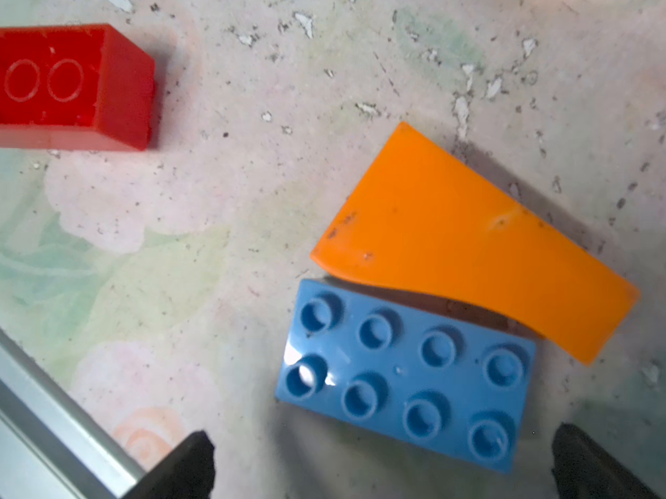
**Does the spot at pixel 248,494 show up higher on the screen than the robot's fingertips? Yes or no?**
No

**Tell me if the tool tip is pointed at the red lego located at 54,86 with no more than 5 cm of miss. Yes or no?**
No

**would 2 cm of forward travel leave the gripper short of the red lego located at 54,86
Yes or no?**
Yes

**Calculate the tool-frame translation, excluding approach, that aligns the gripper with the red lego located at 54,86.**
10.3 cm to the left and 7.8 cm up

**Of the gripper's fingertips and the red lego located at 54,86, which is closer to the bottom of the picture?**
The gripper's fingertips

